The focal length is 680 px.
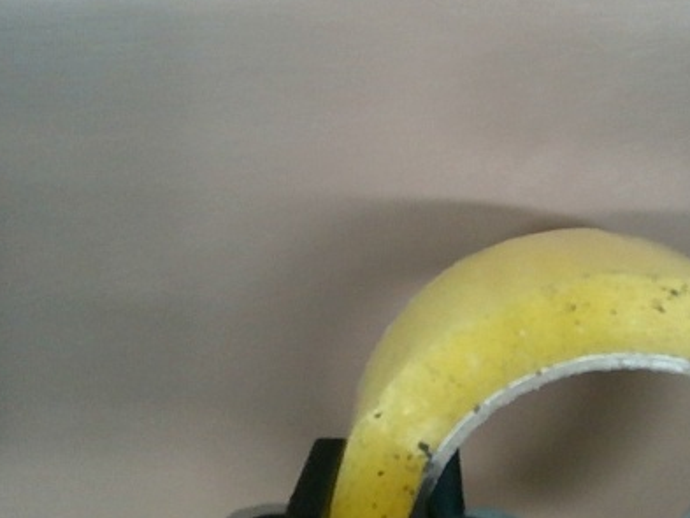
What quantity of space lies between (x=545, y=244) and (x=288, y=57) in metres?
0.089

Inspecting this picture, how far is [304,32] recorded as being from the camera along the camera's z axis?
0.190 m

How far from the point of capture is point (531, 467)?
22.3cm

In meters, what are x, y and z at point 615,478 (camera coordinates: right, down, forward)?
(0.091, 0.074, 0.220)

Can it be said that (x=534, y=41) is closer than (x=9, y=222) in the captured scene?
Yes

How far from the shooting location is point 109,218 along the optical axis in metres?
0.217

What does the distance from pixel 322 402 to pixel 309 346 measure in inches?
0.81

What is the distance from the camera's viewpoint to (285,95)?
19.6cm

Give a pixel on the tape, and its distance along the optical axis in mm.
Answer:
(615, 417), 213 mm

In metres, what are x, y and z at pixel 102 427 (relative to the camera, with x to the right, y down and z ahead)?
(-0.081, 0.057, 0.242)

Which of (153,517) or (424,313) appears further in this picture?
(153,517)

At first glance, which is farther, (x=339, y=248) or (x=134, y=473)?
(x=134, y=473)

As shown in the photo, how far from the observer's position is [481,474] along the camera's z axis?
227mm

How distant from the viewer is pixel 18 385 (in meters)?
0.241

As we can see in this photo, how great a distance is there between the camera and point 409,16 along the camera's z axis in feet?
0.603

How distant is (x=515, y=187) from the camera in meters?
0.194

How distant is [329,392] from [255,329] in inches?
1.25

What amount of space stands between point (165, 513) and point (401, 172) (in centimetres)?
15.0
